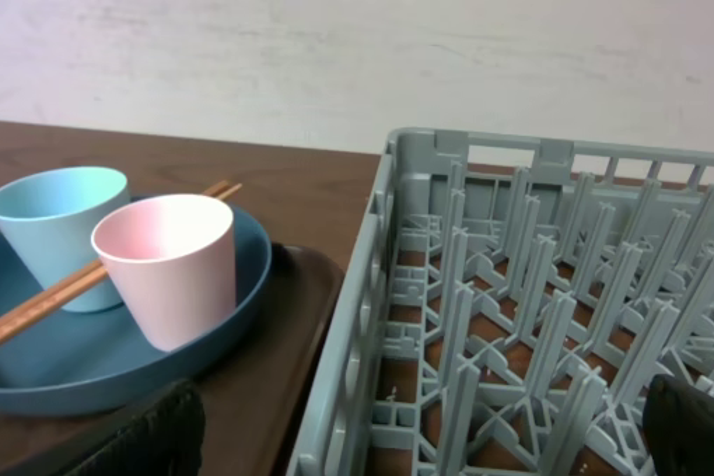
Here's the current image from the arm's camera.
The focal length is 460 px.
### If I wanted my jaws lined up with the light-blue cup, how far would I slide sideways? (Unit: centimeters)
22.0 to the left

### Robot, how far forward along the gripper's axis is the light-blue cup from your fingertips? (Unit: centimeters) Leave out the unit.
17.6

